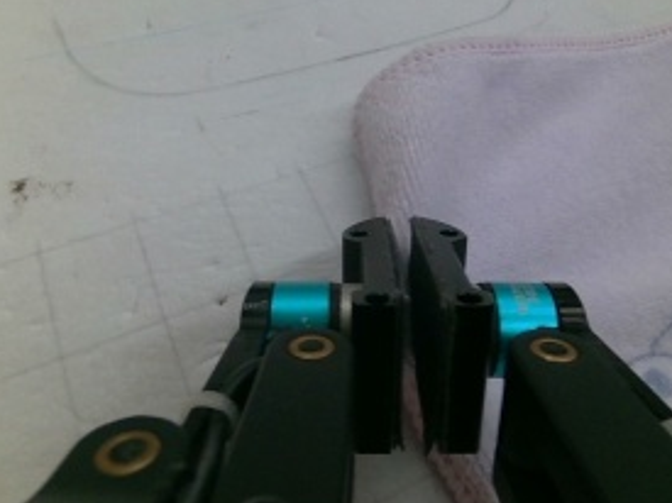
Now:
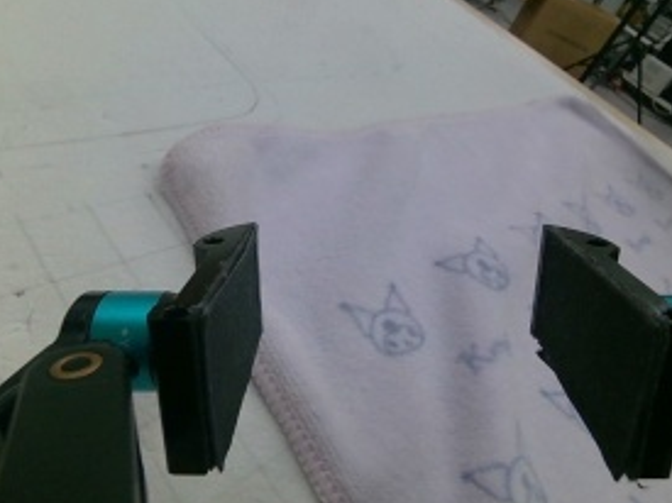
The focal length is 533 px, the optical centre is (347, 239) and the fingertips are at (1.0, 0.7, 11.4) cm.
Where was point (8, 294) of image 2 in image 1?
[209, 301]
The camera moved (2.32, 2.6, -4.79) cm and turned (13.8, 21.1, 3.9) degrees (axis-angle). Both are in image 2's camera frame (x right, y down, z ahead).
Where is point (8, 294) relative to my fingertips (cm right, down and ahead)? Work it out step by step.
In image 1: (209, 301)
Lens distortion: small
With the camera's turn undone = (209, 301) rotated by (-13.8, -21.1, -3.9) degrees = (-45, 486)
Parallax in y = 486 - 294 = 192 px
Pixels from centre = 486 - 239 = 247 px
Depth = (focal length * move down - pixels from centre * move ahead) / parallax = (533 * 2.6 - 247 * (-4.79)) / 192 = (1385.8 - (-1183.13)) / 192 = 2568.93 / 192 = 13.4 cm
Right of the camera = (x - centre x) * depth / focal length = (8 - 347) * 13.4 / 533 = -8.5 cm
Down from the camera = (y - centre y) * depth / focal length = (294 - 239) * 13.4 / 533 = 1.4 cm
Offset = (right, down, depth) - fingertips = (-8.5, 1.4, 13.4) - (1.0, 0.7, 11.4) = (-9.5, 0.7, 2.0) cm
If I closed now, would that point be between the fingertips? no
